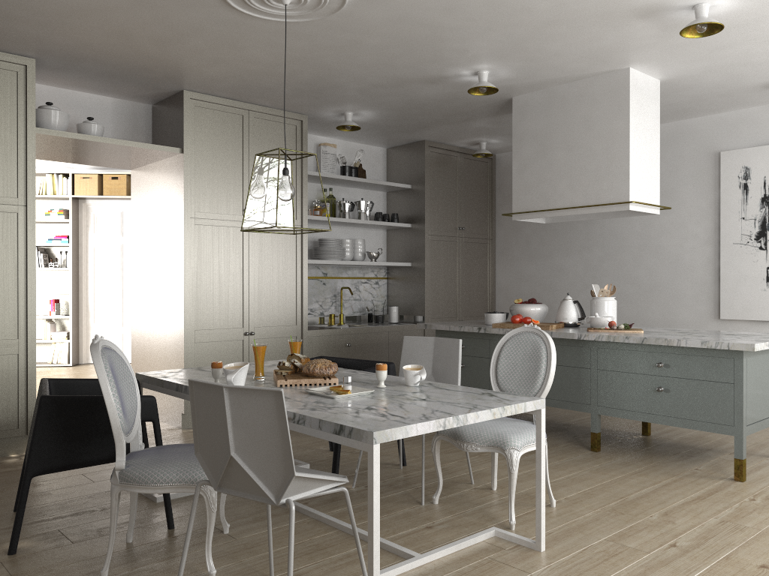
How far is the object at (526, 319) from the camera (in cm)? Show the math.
Edge pixels: (510, 319), (539, 320)
Physical size ≈ 19.3 cm
Size in pixels = √((539 − 510)² + (320 − 319)²) = 29 px
Focal length ≈ 670 px
Distance = focal length × physical size / size in pixels = 670 × 19.3 / 29 = 445.9 cm
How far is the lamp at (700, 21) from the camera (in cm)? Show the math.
Edge pixels: (682, 28), (723, 28)
Physical size ≈ 19.9 cm
Size in pixels = 723 − 682 = 41 px
Distance = focal length × physical size / size in pixels = 670 × 19.9 / 41 = 325.2 cm
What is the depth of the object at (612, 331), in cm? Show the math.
Edge pixels: (587, 330), (643, 332)
Physical size ≈ 35.7 cm
Size in pixels = √((643 − 587)² + (332 − 330)²) = 56 px
Distance = focal length × physical size / size in pixels = 670 × 35.7 / 56 = 427.1 cm
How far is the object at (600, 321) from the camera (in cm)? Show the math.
Edge pixels: (588, 318), (614, 320)
Physical size ≈ 17.5 cm
Size in pixels = √((614 − 588)² + (320 − 318)²) = 26 px
Distance = focal length × physical size / size in pixels = 670 × 17.5 / 26 = 451.0 cm
